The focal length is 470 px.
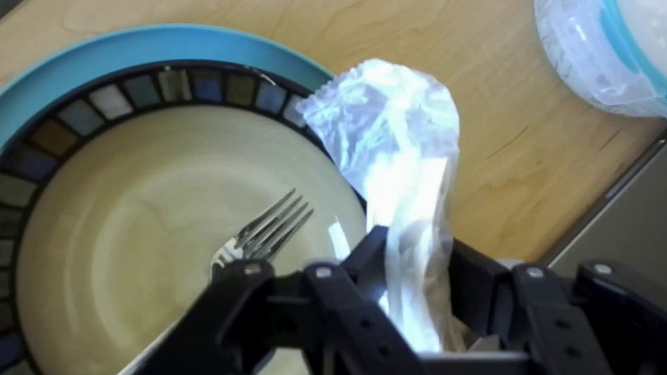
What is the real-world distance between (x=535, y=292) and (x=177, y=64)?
16.8cm

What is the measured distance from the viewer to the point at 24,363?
0.723ft

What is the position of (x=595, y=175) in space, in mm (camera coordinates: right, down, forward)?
(169, -8, 310)

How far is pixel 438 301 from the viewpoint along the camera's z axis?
138 mm

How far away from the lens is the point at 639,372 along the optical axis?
104mm

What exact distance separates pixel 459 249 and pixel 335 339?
0.191 ft

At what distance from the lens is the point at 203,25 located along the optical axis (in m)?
0.26

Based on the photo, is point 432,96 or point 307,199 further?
point 307,199

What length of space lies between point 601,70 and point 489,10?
0.282 feet

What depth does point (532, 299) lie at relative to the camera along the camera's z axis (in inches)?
4.21

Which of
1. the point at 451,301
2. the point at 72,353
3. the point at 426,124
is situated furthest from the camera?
the point at 72,353

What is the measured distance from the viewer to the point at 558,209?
0.31 m

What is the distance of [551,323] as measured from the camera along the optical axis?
9.7cm

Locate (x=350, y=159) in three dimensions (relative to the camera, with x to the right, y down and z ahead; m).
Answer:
(0.006, -0.011, 0.182)

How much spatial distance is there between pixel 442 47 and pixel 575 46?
2.89 inches

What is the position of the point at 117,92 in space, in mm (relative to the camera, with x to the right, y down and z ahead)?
(-94, -41, 201)

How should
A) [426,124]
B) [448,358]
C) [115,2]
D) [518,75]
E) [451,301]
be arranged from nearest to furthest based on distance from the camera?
[448,358] < [451,301] < [426,124] < [115,2] < [518,75]

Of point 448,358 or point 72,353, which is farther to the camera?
point 72,353

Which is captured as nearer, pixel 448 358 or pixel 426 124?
pixel 448 358

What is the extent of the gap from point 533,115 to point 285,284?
0.788 ft

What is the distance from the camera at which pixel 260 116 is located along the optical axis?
0.25 meters

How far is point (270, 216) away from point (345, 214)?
42mm

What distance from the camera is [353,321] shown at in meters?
0.10
